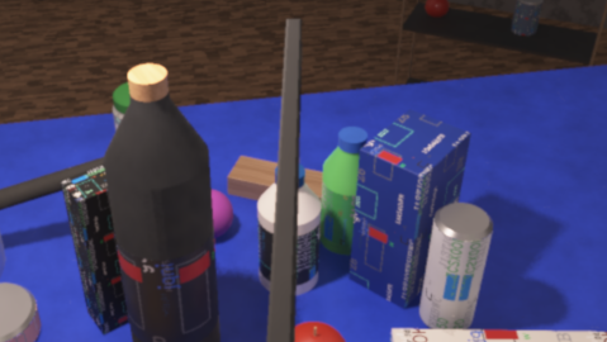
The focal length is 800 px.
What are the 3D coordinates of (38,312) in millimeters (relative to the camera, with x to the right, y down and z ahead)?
(-271, 145, 797)

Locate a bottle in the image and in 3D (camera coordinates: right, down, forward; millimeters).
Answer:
(164, 229), at (-114, 48, 646)

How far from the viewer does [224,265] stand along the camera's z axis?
88.3 centimetres

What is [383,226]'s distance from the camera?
0.797 metres

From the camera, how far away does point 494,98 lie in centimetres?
116.9

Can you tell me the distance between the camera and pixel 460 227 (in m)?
0.741

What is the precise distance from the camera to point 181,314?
2.331 ft

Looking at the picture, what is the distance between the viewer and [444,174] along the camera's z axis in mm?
775

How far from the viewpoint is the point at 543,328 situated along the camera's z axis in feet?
2.708

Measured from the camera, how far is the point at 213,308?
0.743 metres
